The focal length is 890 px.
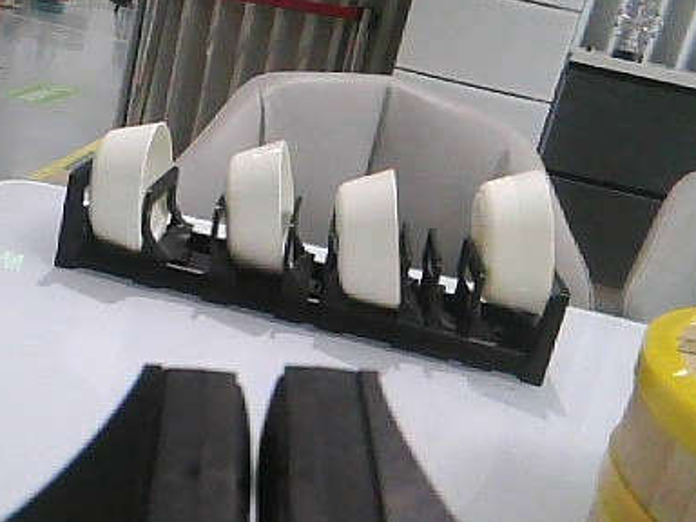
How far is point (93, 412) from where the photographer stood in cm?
51.3

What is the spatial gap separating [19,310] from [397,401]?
0.897 ft

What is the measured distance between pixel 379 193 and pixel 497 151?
36.5 centimetres

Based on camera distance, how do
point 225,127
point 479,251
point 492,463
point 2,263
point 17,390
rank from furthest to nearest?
point 225,127
point 479,251
point 2,263
point 492,463
point 17,390

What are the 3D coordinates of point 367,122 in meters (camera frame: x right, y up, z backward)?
(0.022, 0.164, -1.053)

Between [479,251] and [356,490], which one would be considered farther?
[479,251]

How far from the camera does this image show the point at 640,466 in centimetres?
41.4

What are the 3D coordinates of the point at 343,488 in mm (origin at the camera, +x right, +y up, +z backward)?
(-1, -23, -91)

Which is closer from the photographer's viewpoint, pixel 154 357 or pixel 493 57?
pixel 154 357

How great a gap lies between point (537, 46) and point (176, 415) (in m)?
3.012

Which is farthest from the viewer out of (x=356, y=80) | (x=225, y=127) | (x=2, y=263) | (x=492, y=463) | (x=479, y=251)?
(x=356, y=80)

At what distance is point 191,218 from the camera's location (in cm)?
90.5

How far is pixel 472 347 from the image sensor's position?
709mm

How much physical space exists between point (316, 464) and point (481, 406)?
57.4 centimetres

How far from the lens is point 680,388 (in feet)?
1.307

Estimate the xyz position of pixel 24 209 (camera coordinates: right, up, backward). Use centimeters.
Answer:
(-30.3, 4.8, -80.8)

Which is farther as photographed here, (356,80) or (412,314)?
(356,80)

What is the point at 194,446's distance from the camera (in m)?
0.094

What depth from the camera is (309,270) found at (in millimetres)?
770

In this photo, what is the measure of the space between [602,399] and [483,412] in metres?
0.127

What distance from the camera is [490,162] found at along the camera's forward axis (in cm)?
102.7

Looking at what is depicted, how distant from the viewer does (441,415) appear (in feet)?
2.050

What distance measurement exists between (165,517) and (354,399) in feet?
0.102
